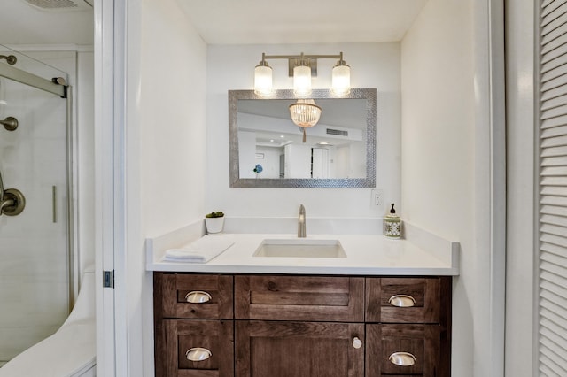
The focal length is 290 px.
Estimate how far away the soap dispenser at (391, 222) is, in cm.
180.3
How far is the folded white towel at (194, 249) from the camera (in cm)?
142.2
